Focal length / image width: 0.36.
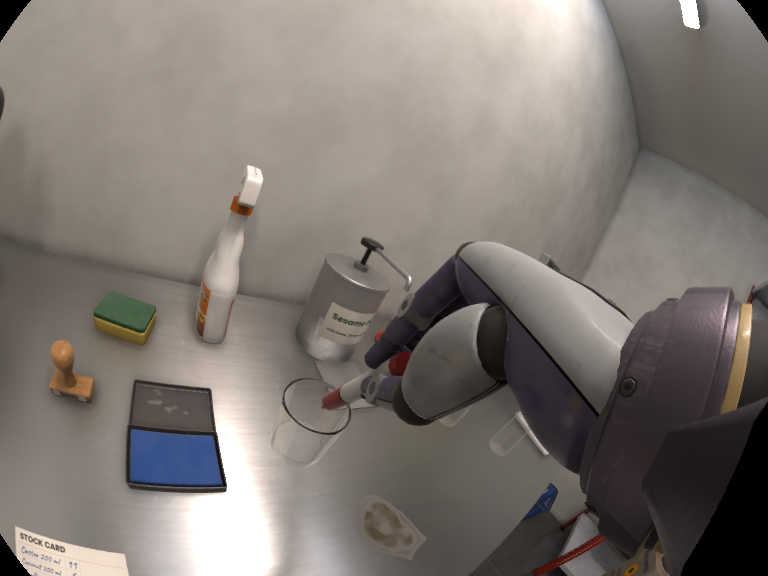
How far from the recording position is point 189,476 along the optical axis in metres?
0.179

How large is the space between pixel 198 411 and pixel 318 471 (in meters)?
0.167

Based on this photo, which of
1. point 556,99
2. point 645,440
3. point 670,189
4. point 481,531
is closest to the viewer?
point 645,440

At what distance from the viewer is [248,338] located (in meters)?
0.436

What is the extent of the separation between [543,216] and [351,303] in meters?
0.918

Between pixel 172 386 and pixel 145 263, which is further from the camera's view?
pixel 145 263

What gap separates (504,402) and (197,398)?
0.717 m

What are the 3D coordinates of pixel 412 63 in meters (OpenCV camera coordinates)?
(0.059, -0.465, 0.434)

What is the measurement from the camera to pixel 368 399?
144 mm

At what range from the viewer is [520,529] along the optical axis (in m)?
1.112

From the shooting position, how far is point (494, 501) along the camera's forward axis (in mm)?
335

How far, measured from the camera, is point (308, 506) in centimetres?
23.2

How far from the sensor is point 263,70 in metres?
0.330

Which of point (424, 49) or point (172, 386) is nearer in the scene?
point (172, 386)

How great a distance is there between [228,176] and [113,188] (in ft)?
0.755

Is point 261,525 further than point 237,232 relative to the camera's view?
No

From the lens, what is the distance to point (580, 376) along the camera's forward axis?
45 millimetres

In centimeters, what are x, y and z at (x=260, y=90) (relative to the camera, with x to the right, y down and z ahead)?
(-21.0, -33.5, 34.9)

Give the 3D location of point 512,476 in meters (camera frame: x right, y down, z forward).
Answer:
(0.250, 0.367, 0.406)

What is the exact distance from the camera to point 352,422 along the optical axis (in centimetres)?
38.9

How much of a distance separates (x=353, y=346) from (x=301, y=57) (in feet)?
1.785

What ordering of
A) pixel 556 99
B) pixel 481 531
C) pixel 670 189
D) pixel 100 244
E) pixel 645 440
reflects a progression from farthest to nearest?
pixel 670 189 → pixel 556 99 → pixel 100 244 → pixel 481 531 → pixel 645 440

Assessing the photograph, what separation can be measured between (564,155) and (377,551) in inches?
49.34
